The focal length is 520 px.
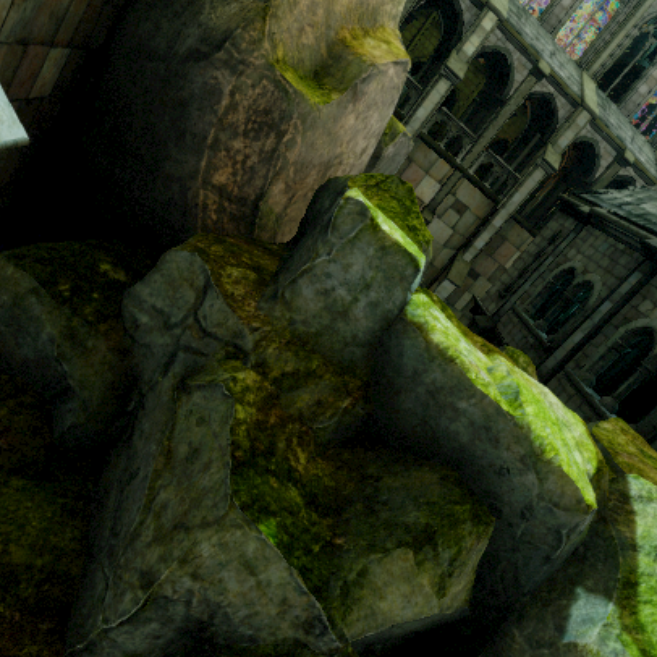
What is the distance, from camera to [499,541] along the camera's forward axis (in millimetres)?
3749

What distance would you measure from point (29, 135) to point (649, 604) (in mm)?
7992

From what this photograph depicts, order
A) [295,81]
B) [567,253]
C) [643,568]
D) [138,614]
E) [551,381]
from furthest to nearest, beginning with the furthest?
[567,253] → [551,381] → [295,81] → [643,568] → [138,614]

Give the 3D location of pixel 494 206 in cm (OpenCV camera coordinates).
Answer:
(811, -589, 2456)

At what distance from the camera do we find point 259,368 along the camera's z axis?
163 inches

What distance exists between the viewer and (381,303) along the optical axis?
4353 millimetres

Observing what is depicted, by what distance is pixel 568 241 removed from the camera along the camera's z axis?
14.5 m

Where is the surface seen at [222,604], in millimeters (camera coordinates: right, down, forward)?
(-640, 1712, 3231)

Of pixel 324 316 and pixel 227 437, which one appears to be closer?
pixel 227 437

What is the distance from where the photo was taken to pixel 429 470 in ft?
13.0

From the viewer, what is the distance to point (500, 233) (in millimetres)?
25197

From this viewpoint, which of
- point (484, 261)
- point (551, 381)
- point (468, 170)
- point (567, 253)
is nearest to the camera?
point (551, 381)

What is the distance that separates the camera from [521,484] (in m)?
3.63

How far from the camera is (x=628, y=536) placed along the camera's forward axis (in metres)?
4.24

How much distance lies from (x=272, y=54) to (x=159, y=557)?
15.0 ft

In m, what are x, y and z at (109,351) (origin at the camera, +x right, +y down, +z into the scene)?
(-1.89, 0.22, 4.76)

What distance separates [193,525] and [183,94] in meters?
4.07

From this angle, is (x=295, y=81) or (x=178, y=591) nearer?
(x=178, y=591)

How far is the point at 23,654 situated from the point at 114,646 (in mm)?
569

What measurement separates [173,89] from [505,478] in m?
4.75

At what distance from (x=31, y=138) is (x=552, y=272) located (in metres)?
12.6

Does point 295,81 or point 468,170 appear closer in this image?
point 295,81

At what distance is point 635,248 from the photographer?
39.0ft
